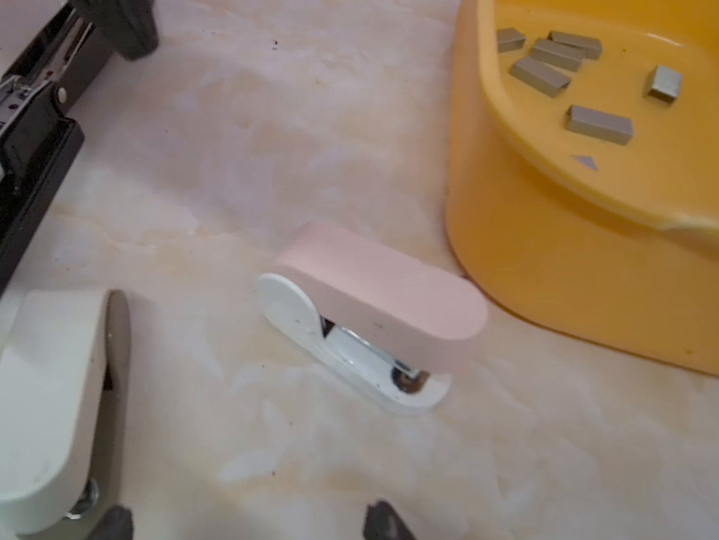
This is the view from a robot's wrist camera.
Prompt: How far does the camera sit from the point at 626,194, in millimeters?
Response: 128 mm.

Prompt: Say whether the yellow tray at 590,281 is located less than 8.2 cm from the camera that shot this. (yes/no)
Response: No.

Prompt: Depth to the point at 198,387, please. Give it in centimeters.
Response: 14.0 cm.

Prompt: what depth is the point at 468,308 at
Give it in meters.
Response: 0.131 m.

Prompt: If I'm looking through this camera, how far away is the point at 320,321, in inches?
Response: 5.7 in.

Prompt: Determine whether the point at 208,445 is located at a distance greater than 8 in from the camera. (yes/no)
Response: No.

